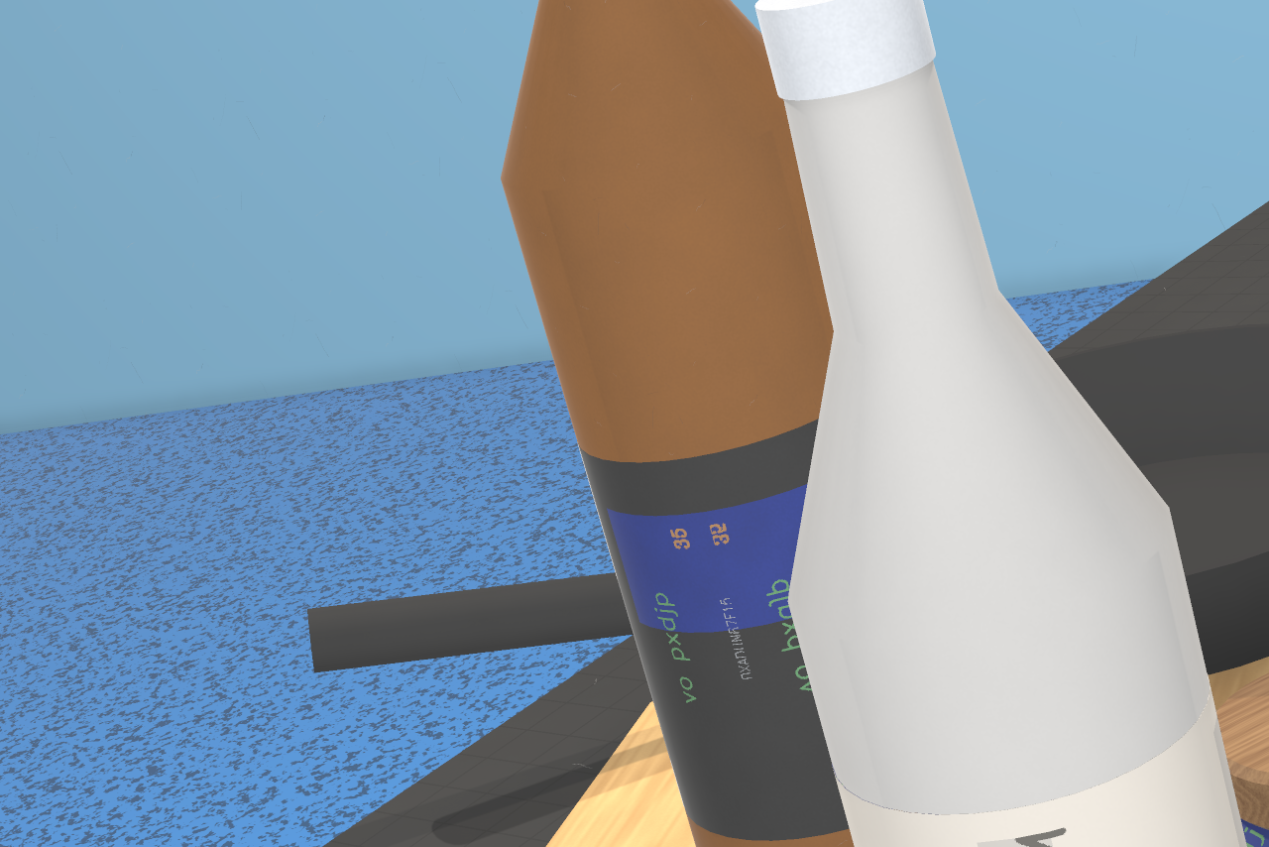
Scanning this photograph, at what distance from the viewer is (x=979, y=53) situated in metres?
3.426

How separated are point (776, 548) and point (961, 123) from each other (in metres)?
2.750

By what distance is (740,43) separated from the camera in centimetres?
75.6

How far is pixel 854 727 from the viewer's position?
1.804 feet

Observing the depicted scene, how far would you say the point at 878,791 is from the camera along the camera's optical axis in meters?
0.552

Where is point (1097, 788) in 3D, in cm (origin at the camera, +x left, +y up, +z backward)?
(-8.6, -6.8, -53.8)

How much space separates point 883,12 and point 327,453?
3206mm

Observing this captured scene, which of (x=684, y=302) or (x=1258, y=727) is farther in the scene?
(x=684, y=302)

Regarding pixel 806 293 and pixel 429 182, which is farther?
pixel 429 182

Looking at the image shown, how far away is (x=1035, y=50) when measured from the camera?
3.397m

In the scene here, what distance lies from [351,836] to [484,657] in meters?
1.897

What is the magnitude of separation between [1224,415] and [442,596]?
1.024 ft

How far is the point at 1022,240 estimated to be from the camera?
349.6 cm

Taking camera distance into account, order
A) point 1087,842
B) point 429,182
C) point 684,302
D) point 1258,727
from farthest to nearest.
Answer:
1. point 429,182
2. point 684,302
3. point 1258,727
4. point 1087,842

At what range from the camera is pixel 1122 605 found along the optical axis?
0.533 meters

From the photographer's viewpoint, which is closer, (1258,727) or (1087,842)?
(1087,842)

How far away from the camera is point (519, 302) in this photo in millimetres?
3806

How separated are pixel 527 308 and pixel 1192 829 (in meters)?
3.272

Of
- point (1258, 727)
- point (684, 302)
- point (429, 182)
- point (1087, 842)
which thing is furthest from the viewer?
point (429, 182)

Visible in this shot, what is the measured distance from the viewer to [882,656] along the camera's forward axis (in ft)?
1.758

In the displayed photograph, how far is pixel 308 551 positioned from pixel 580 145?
262.5cm

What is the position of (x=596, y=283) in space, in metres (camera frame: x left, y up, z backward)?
(0.010, 0.037, -0.755)

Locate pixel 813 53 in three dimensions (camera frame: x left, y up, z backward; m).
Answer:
(-0.032, 0.066, -0.519)
